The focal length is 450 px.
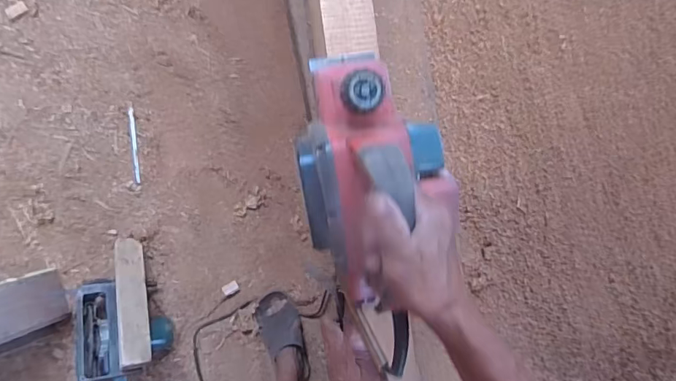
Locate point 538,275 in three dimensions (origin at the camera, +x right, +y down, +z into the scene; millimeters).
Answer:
(384, 163, 838)

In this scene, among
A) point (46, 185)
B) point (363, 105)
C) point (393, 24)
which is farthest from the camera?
point (46, 185)

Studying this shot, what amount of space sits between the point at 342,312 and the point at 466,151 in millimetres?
397

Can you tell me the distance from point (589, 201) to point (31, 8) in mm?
1372

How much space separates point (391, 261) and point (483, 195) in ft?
1.649

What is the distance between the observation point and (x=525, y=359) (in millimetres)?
991

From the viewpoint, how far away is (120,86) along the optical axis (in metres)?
1.205

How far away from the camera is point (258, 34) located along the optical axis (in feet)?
3.996

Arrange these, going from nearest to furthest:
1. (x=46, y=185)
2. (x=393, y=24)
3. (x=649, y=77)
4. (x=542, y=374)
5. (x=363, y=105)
(x=363, y=105) < (x=393, y=24) < (x=649, y=77) < (x=542, y=374) < (x=46, y=185)

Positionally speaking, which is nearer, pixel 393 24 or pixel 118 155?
pixel 393 24

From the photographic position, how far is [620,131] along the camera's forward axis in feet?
2.323

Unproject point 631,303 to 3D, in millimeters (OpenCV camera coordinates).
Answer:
(538, 207, 798)

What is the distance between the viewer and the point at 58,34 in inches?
46.38

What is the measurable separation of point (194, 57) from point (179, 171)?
1.027 ft

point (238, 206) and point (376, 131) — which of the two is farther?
point (238, 206)

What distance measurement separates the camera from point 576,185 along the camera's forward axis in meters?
0.744

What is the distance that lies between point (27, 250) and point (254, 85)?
0.727 metres

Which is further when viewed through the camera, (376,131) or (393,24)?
(393,24)

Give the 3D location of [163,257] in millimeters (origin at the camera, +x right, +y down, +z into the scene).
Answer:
(-473, 182, 1228)

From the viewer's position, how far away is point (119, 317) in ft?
3.546

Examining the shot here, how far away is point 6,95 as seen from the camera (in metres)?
1.175

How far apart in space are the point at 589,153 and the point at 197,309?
3.397 ft

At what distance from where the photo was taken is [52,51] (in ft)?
3.871
